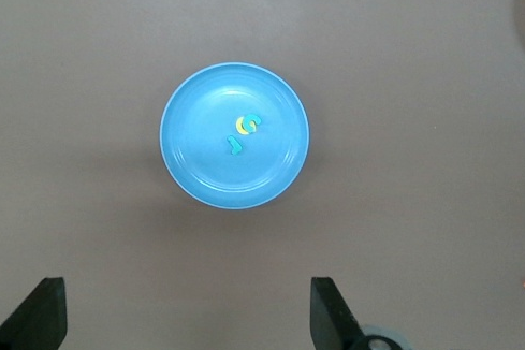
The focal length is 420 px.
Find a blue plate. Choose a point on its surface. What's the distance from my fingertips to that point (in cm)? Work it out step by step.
Where the fingertips would meet: pixel (189, 286), depth ≈ 16.4 cm
Blue plate: pixel (235, 134), depth ≈ 57.0 cm
Forward = object depth − fingertip depth = 57.0 − 16.4 = 40.6 cm
Right of the fingertips ≈ 3.7 cm
Down from the fingertips ≈ -5.5 cm
Distance = √(forward² + right² + down²) = √(40.6² + 3.7² + (-5.5)²) = 41.1 cm
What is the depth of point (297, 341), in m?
0.619
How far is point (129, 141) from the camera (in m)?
0.578
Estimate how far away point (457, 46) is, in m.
0.553
